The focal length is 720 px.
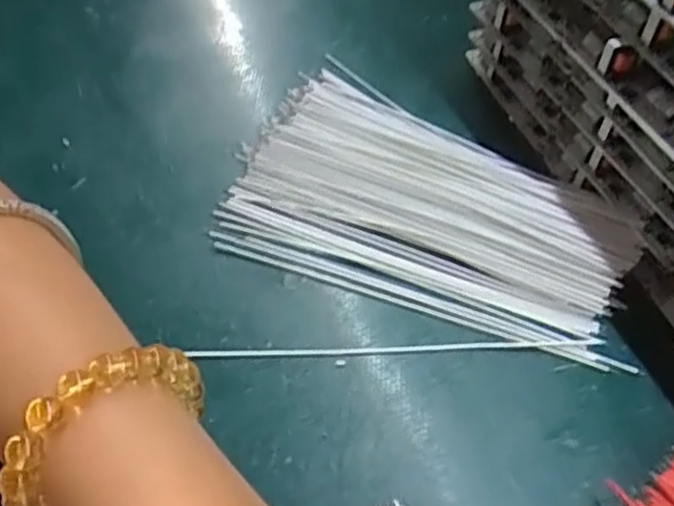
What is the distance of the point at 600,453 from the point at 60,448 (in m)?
0.155

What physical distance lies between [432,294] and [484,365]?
0.031 meters

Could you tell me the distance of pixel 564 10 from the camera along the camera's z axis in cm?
26.0

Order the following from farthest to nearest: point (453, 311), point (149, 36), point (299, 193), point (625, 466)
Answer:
point (149, 36) → point (299, 193) → point (453, 311) → point (625, 466)

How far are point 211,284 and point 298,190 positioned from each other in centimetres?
5.0

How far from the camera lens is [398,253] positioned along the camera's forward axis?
10.33 inches

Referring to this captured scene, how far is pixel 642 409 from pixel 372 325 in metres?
0.089

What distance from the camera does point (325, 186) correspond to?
0.274m

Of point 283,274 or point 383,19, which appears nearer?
point 283,274

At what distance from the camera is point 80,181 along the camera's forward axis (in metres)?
0.278

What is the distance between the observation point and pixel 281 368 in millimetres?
234

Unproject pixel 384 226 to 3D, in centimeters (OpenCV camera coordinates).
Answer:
(1.8, -1.0, 26.8)

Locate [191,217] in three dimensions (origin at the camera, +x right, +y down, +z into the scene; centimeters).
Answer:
(-5.5, -1.4, 27.4)

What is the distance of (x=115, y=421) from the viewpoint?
155 mm

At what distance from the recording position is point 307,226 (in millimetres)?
268

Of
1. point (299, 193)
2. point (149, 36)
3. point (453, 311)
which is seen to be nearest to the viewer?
point (453, 311)

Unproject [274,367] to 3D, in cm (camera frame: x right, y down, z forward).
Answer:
(-2.0, 3.7, 23.4)

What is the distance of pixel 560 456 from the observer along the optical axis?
0.219 metres

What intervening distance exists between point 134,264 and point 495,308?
128 mm

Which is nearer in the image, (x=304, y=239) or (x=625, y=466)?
(x=625, y=466)

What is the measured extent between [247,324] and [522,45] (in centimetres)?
15.8

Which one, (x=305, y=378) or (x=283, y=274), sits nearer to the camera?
(x=305, y=378)

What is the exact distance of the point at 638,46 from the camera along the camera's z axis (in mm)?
232
